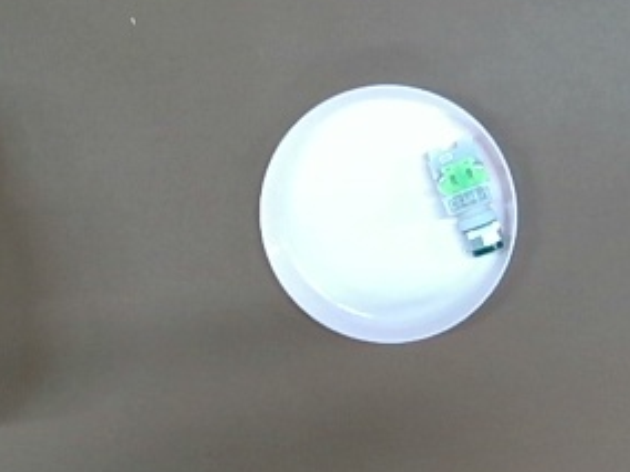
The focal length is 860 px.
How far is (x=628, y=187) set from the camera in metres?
0.593

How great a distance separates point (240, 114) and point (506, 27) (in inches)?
7.84

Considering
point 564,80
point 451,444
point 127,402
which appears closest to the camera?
point 564,80

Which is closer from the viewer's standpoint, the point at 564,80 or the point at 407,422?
the point at 564,80

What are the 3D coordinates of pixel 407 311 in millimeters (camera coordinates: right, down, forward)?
(68, 55, 623)

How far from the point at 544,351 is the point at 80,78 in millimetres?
390

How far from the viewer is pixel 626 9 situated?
58.3 centimetres

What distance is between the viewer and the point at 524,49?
59.8cm

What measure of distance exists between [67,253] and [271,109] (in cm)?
18.8

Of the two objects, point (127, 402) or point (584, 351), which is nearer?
point (584, 351)

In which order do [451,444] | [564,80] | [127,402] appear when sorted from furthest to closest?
[127,402] > [451,444] > [564,80]

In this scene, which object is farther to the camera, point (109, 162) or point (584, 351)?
point (109, 162)

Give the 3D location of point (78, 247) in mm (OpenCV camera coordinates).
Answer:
(-172, 9, 669)

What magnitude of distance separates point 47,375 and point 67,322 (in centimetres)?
4.5

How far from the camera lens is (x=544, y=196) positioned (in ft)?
1.983

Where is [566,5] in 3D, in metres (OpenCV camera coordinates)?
(0.176, -0.161, 0.590)

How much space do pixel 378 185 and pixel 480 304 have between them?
0.113m

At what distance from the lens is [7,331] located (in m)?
0.685

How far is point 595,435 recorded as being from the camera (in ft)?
2.010

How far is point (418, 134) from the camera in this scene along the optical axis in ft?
2.004

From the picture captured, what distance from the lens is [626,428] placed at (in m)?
0.608

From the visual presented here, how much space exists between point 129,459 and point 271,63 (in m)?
0.319

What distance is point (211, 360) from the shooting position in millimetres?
659
